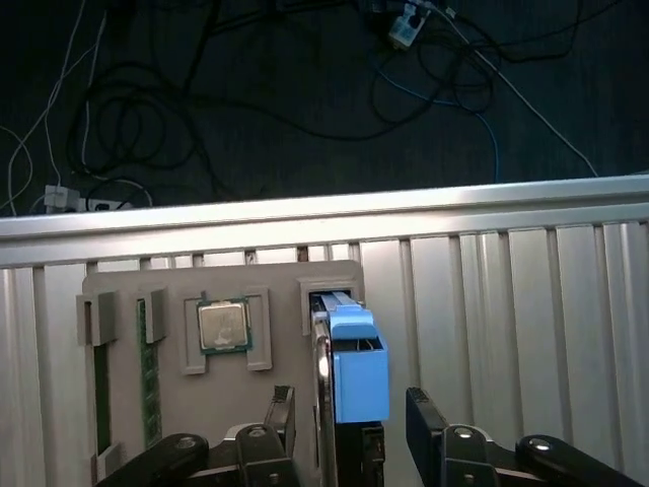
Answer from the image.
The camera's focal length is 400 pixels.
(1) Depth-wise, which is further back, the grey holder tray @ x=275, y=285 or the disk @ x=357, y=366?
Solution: grey holder tray
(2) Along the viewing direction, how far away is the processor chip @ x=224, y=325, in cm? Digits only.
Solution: 28.4
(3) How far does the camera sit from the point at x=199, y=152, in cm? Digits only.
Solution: 113.0
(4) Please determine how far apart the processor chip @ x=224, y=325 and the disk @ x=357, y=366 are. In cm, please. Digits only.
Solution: 15.9
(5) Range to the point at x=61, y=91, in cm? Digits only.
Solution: 113.0
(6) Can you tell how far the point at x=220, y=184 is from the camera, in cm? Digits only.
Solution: 113.0
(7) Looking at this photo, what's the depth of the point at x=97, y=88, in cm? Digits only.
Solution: 113.1
